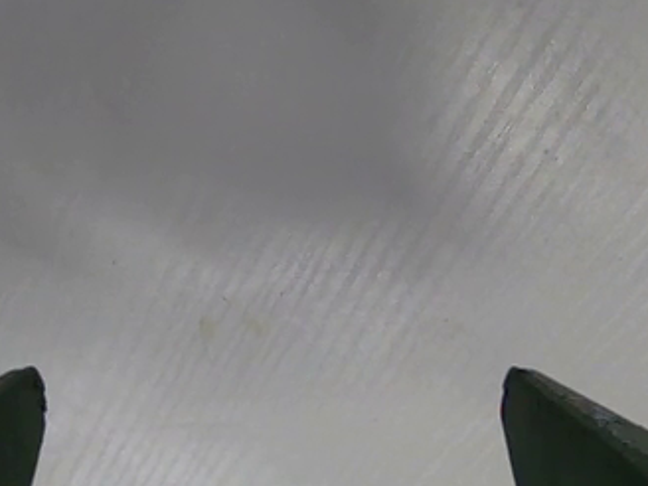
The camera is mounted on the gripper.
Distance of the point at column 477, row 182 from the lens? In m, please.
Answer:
0.171 m.
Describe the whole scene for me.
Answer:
The camera looks closely at a pale grey or off-white surface with faint diagonal streaks and a few small specks. A soft dark shadow covers much of the upper left. Two dark gripper fingertips show at the bottom corners, and no separate object lies between them.
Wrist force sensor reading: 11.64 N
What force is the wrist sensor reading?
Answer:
The wrist sensor reads 11.64 N.
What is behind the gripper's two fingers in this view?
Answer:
A pale, streaked surface
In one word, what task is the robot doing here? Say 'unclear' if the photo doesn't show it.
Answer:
Unclear
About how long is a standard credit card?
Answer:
About 8.6 centimetres
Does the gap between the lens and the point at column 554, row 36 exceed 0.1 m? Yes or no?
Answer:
Yes.
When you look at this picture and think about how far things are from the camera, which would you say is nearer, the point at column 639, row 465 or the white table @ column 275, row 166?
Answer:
The point at column 639, row 465.
